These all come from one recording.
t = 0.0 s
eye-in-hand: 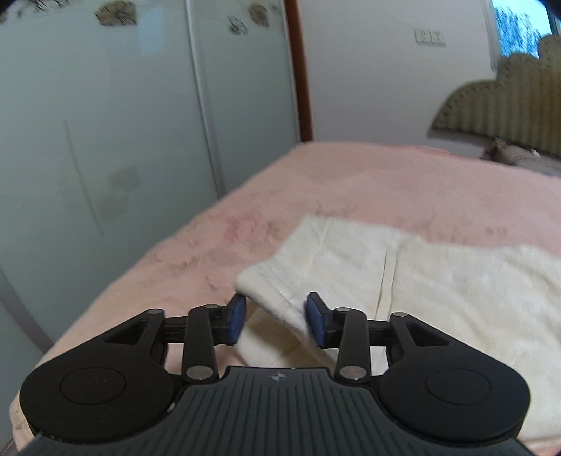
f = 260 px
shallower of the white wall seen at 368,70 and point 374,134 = The white wall seen at 368,70
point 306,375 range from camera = 61 mm
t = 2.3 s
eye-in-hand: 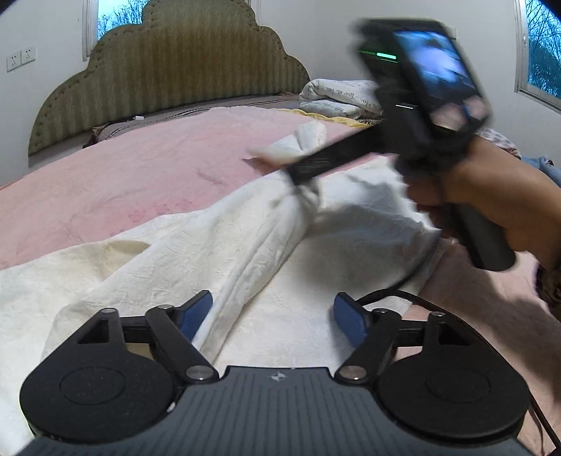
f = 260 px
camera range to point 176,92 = 1223 mm
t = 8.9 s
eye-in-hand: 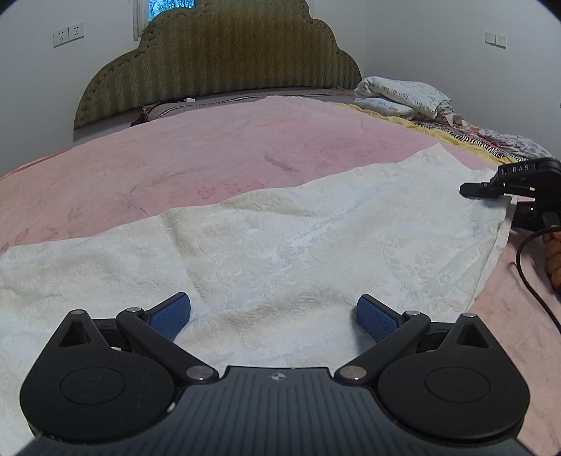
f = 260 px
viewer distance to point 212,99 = 1182 mm
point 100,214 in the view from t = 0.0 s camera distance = 569 mm
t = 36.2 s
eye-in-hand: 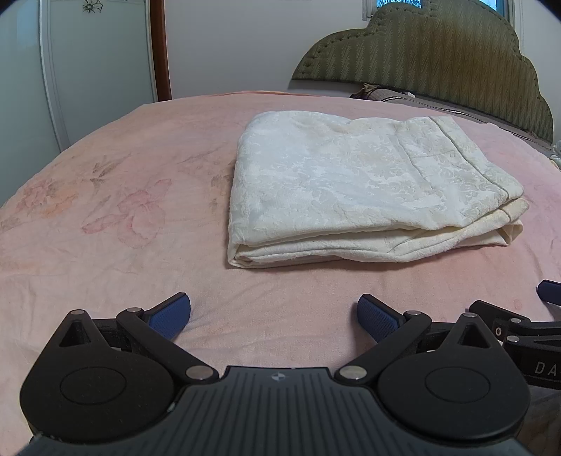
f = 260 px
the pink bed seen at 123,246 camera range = 172 mm
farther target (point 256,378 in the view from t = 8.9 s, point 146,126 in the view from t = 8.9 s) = Point 146,126 in the view from t = 8.9 s
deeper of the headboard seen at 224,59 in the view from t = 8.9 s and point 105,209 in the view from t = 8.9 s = The headboard seen at 224,59 in the view from t = 8.9 s
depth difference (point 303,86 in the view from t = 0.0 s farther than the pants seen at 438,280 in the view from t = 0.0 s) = 1158 mm
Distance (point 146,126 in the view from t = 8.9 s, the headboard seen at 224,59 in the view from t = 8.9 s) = 983 mm
